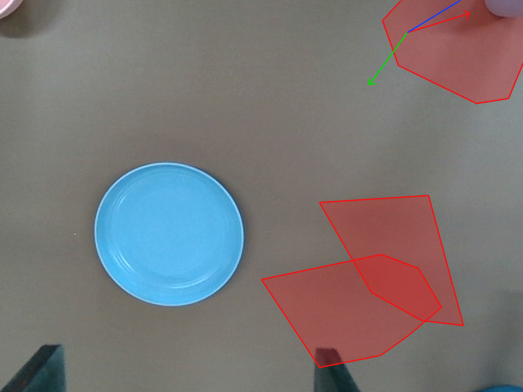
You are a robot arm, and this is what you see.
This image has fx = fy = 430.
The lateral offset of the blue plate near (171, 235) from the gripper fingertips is 5.4 cm left.
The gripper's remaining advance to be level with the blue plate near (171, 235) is 41.9 cm.
